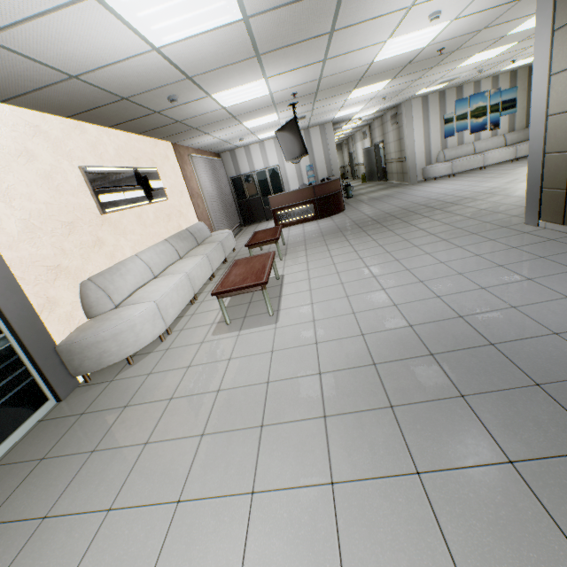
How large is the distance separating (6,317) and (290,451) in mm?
3111

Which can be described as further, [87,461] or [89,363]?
[89,363]

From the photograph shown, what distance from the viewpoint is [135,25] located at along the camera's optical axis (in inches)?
100

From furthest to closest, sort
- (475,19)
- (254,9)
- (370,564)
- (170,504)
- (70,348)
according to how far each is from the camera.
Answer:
(475,19)
(70,348)
(254,9)
(170,504)
(370,564)

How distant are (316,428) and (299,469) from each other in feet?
1.07

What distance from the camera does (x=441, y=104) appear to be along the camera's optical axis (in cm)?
1152

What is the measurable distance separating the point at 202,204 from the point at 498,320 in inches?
335

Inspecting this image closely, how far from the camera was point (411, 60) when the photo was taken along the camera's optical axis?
19.7 ft

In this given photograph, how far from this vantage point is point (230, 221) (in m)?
11.5

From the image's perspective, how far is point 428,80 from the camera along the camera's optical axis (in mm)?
8461

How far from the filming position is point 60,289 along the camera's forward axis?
3.56 meters

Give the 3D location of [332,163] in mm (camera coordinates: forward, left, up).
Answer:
(12477, -2164, 5283)

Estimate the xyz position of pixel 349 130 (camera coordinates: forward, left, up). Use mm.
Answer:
(17703, -4122, 9543)

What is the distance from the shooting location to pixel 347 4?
3137mm

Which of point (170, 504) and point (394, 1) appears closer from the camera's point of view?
point (170, 504)

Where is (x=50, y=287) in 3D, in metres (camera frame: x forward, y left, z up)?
(3.44, 2.82, -0.05)

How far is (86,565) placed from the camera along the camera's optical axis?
1.62m

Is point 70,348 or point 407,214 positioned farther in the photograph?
point 407,214

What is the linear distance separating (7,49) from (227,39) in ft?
6.67

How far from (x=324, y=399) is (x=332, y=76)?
19.9ft

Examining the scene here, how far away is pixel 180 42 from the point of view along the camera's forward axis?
3.01 meters

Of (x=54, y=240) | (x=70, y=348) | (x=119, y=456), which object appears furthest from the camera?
(x=54, y=240)

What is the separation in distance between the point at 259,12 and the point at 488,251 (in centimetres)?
421
